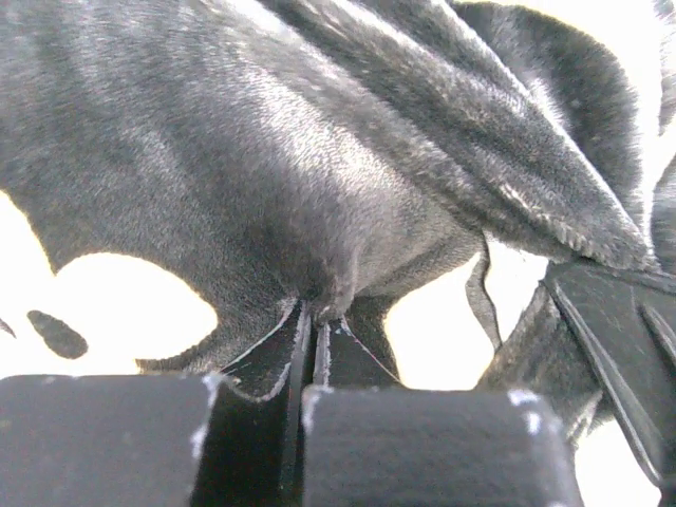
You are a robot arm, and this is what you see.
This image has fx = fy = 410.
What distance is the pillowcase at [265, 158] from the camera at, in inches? 4.9 inches
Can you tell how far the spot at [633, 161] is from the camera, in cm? 13.4 centimetres
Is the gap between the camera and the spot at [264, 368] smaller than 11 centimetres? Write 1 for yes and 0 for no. 1
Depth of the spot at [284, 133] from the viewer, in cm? 12.4 centimetres
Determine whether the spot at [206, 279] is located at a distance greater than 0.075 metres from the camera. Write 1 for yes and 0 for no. 1
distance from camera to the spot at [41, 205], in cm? 12.5 centimetres
